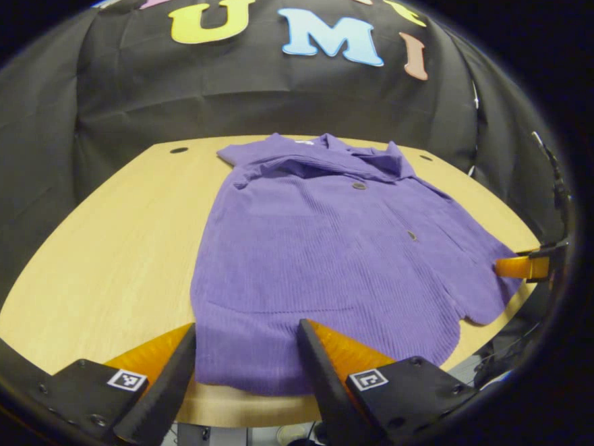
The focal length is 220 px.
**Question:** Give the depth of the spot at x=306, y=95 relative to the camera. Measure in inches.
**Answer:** roughly 27.2 in

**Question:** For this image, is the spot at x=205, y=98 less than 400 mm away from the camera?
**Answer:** no

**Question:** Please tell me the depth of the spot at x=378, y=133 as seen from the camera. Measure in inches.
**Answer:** roughly 33.1 in

